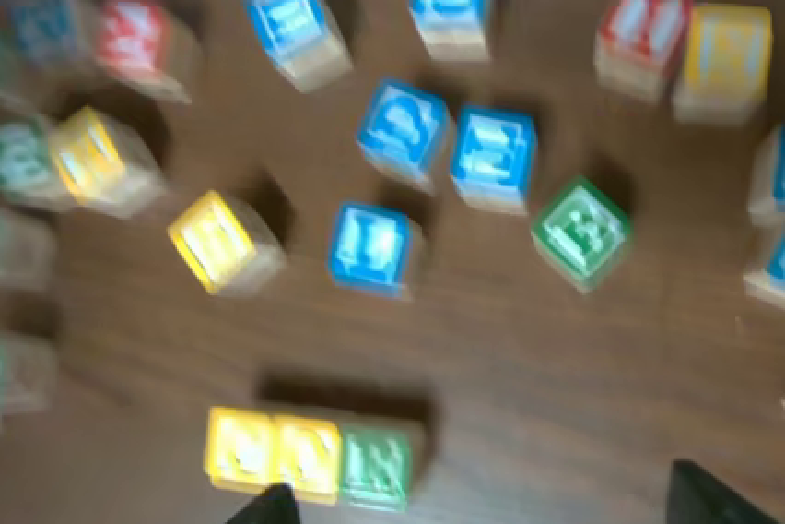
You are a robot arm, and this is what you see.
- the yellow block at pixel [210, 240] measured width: 1.2 in
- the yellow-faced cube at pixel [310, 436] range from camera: 10.0 in
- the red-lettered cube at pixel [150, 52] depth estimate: 10.8 in
